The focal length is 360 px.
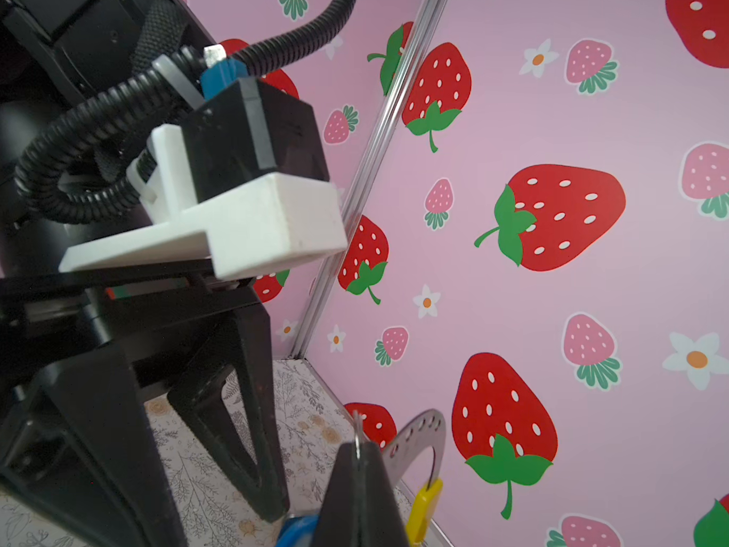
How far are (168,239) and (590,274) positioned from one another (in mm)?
575

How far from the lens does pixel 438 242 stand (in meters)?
0.71

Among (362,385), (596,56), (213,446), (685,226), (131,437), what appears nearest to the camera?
(131,437)

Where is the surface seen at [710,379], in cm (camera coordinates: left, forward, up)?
(-40.4, 42.8, -11.6)

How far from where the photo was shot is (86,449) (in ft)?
0.33

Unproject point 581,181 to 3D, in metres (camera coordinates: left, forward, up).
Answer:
(-0.333, 0.550, 0.133)

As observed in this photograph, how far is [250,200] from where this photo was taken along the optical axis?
85mm

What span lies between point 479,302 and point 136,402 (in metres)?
0.59

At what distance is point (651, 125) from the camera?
0.50 m

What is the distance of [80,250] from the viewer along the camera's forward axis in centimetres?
12.2

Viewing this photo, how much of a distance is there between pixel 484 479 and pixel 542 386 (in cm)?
17.1

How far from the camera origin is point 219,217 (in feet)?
0.29

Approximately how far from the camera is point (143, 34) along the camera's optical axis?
0.14 meters

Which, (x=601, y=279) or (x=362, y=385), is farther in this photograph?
(x=362, y=385)

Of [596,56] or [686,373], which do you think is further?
[596,56]

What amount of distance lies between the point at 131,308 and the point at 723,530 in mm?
606

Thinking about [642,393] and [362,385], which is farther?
[362,385]

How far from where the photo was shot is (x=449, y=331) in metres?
0.67

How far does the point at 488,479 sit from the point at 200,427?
1.817ft

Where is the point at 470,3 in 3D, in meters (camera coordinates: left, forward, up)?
(-0.221, 0.735, 0.528)

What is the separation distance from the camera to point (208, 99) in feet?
0.31

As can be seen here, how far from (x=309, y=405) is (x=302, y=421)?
5.7cm

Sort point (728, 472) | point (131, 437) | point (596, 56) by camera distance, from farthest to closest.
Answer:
point (596, 56), point (728, 472), point (131, 437)
